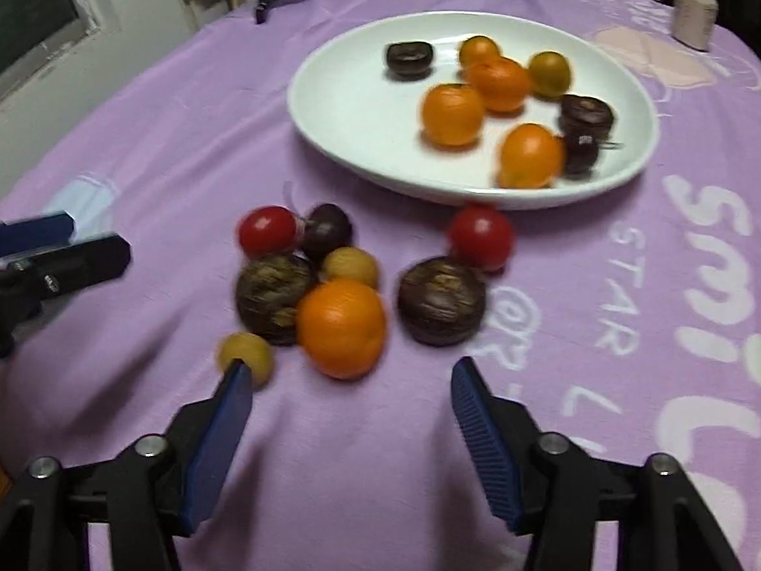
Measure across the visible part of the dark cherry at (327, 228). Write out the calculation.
Actual span ~ 2.6 cm
Edge pixels: (301, 246), (347, 216)
Apparent span = sqrt((347 - 301)**2 + (246 - 216)**2) = 55 px
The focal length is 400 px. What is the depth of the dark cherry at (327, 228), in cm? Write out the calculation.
Distance from the camera = focal length * actual span / apparent span = 400 * 2.6 / 55 = 18.9 cm
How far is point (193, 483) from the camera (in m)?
0.067
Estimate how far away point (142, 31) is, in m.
1.088
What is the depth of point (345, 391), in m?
0.160
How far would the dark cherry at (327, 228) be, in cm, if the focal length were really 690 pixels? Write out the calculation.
Distance from the camera = focal length * actual span / apparent span = 690 * 2.6 / 55 = 32.6 cm
